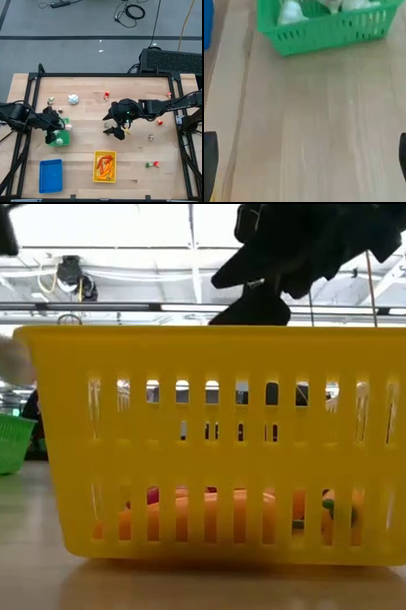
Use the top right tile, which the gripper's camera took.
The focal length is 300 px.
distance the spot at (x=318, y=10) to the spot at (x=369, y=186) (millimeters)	233
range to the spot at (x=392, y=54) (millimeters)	333
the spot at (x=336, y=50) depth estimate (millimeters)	349
